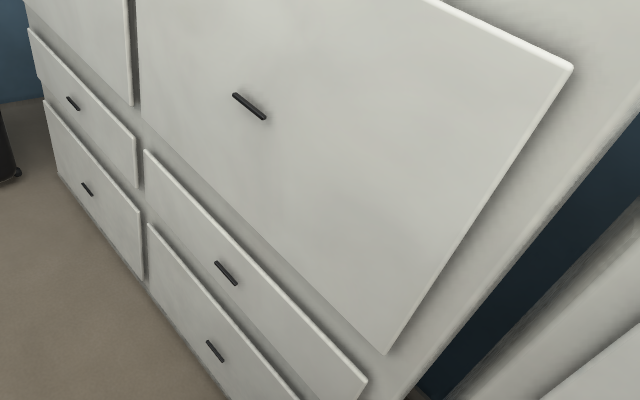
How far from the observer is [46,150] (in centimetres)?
240.1

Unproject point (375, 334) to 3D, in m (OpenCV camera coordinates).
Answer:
(0.109, 0.264, 0.828)

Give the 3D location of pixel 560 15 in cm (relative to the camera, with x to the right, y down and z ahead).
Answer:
(26.1, -20.0, 45.8)

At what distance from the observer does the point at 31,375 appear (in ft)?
5.017

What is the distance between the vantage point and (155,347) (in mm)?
1709

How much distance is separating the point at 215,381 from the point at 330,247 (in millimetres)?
1110

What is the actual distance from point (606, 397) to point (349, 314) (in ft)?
1.441

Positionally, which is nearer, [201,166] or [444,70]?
[444,70]

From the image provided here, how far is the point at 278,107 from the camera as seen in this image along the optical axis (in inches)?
31.29

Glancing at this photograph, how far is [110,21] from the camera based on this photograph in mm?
1160

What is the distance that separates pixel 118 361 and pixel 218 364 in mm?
439

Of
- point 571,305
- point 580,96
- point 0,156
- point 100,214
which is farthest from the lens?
point 0,156

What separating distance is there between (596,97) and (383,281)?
43.8 cm

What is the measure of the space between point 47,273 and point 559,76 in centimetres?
205.5

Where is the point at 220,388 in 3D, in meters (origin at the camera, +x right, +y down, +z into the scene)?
(-0.386, 0.731, 1.637)

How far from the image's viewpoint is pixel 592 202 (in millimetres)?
1055

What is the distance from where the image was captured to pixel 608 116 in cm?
46.0

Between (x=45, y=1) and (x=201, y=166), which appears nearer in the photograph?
(x=201, y=166)

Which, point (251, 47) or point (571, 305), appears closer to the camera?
point (571, 305)

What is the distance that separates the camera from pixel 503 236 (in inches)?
23.45

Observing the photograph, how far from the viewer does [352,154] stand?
2.313 ft

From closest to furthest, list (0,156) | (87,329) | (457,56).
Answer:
(457,56) < (87,329) < (0,156)

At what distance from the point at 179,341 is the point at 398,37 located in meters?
1.587
